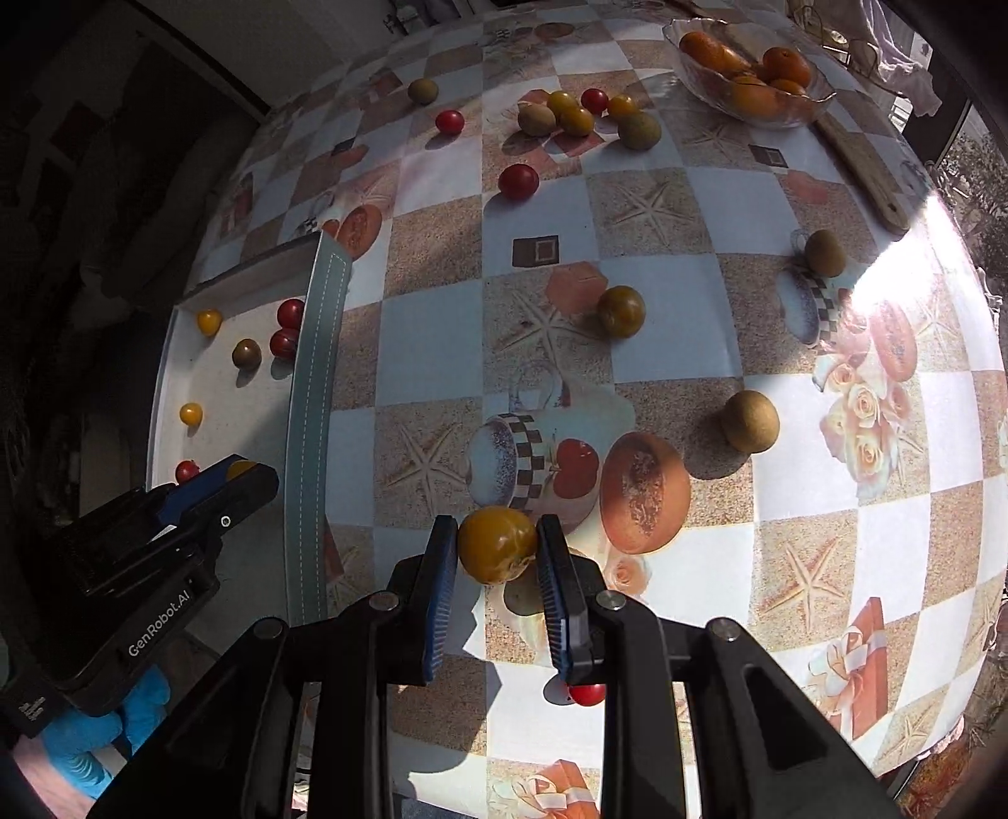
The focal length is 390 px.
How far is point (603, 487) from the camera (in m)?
0.165
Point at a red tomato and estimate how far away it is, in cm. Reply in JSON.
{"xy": [520, 180], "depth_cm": 18.4}
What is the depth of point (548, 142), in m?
0.201
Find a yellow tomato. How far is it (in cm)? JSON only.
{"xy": [498, 538], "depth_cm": 10.9}
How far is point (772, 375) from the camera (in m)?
0.145
